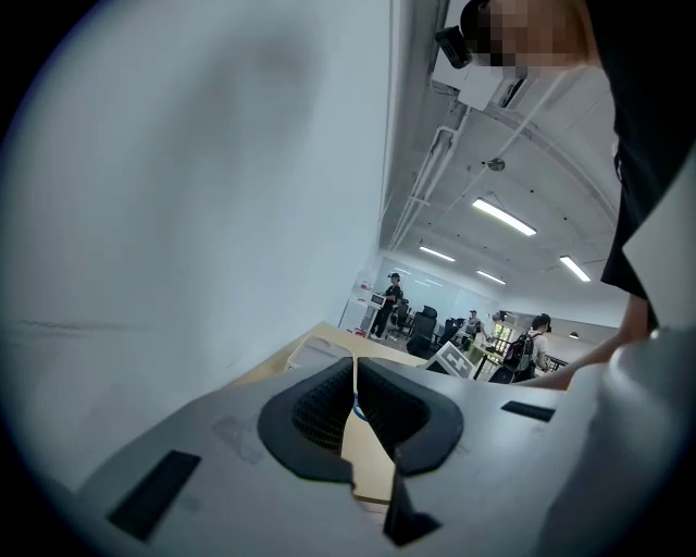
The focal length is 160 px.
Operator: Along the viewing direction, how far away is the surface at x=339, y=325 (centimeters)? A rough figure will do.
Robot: Depth: 222 centimeters.
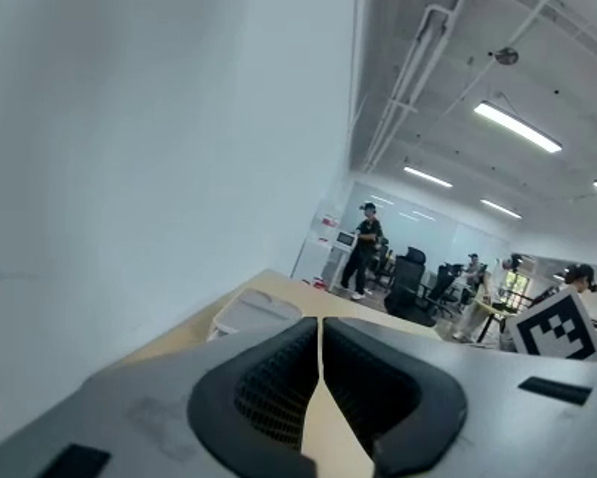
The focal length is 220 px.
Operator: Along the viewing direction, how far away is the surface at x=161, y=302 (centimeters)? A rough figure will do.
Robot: Depth: 44 centimeters.
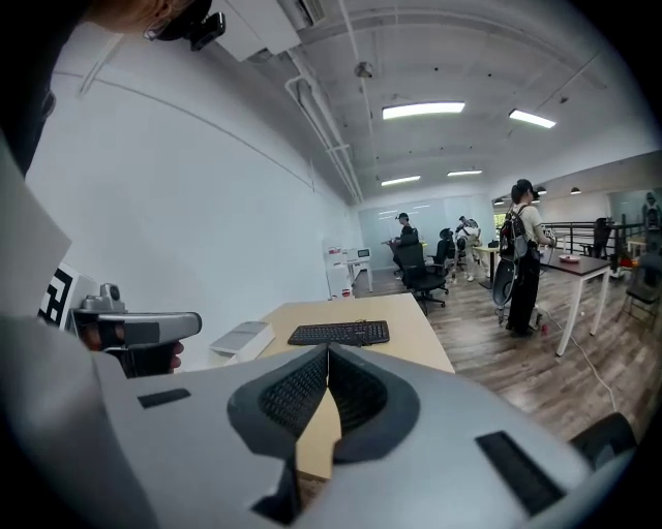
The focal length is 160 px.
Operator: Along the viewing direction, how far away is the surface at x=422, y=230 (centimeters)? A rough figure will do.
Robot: Depth: 440 centimeters.
